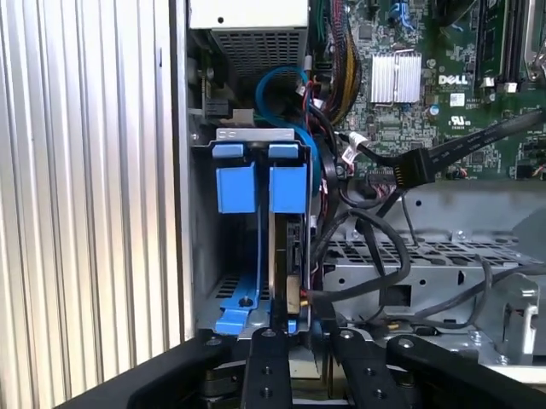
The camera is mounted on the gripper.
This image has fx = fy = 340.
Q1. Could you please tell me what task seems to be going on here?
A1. Servicing or disassembling a computer

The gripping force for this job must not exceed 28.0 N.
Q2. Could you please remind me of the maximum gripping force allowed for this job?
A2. The maximum gripping force allowed is 28.0 N.

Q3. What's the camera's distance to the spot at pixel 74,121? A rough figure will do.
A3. Its depth is about 35 centimetres.

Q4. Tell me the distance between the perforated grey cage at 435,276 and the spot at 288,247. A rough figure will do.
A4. Somewhere around 13 centimetres.

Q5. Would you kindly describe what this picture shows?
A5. A black gripper reaches into an open computer case with blue plastic parts, tangled cables and a green circuit board, beside a ridged silvery surface.

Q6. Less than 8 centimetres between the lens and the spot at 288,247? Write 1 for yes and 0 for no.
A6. 0

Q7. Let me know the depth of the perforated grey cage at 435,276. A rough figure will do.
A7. Maybe 25 centimetres.

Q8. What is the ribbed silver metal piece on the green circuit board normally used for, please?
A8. Drawing heat away from a chip

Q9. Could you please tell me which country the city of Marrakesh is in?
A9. Marrakesh is in Morocco.

